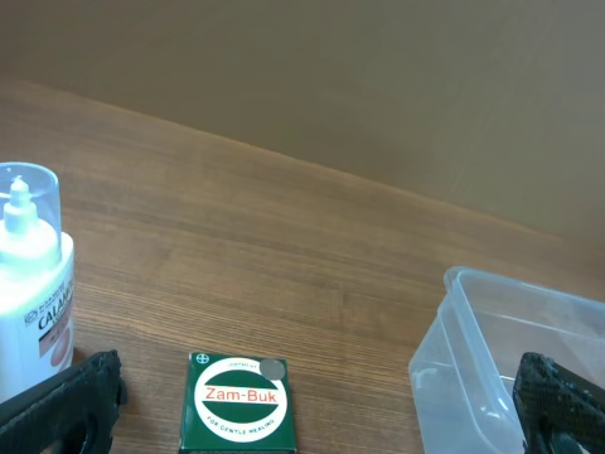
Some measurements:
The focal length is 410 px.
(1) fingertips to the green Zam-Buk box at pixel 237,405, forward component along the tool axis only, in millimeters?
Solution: The green Zam-Buk box at pixel 237,405: 97 millimeters.
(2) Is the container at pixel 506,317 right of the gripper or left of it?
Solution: Hmm, right.
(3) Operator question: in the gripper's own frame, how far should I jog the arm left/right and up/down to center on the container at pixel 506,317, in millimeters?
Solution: The gripper should go 144 millimeters right and 130 millimeters down.
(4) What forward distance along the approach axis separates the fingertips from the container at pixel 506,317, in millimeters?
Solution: The container at pixel 506,317: 185 millimeters.
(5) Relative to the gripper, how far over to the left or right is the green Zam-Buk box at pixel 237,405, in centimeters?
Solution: From here, 4.9 centimeters left.
